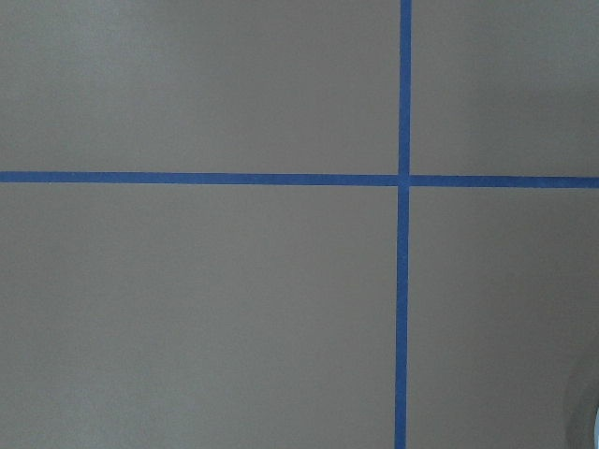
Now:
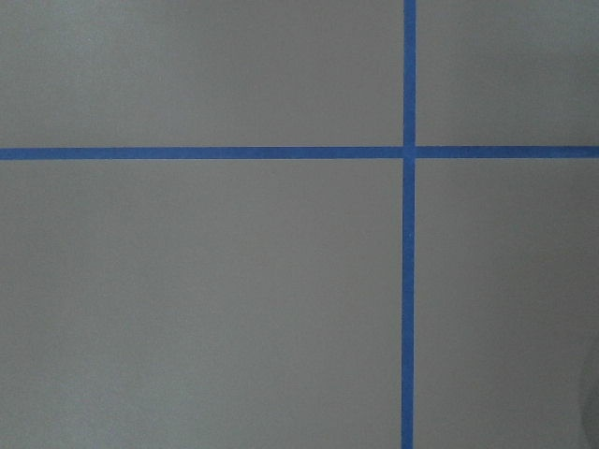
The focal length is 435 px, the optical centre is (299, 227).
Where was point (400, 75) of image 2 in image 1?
[395, 109]
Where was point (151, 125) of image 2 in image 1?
[165, 152]
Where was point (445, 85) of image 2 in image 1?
[437, 119]
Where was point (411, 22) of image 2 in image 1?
[406, 61]
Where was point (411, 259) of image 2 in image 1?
[405, 280]
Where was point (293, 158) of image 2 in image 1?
[296, 184]
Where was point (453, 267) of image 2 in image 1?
[444, 288]
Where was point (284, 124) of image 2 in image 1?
[287, 153]
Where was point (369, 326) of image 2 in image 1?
[365, 343]
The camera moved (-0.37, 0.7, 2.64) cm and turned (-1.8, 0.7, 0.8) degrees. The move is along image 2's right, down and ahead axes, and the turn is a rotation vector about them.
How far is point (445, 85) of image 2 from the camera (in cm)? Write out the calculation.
Match in image 1: (437, 119)
Lens distortion: small
Corrected for the turn = (437, 119) rotated by (1.8, -0.7, -0.8) degrees = (431, 103)
Shift in y = 103 − 85 = 18 px
Pixels from centre = 103 − 227 = -124 px
Depth = (focal length × move down − pixels from centre × move ahead) ÷ shift = (435 × 0.7 − (-124) × 2.64) ÷ 18 = (304.5 − (-327.36)) ÷ 18 = 631.86 ÷ 18 = 35.1 cm
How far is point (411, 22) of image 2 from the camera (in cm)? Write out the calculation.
Match in image 1: (406, 61)
Lens distortion: small
Corrected for the turn = (406, 61) rotated by (1.8, -0.7, -0.8) degrees = (399, 44)
Shift in y = 44 − 22 = 22 px
Pixels from centre = 44 − 227 = -183 px
Depth = (focal length × move down − pixels from centre × move ahead) ÷ shift = (435 × 0.7 − (-183) × 2.64) ÷ 22 = (304.5 − (-483.12)) ÷ 22 = 787.62 ÷ 22 = 35.8 cm
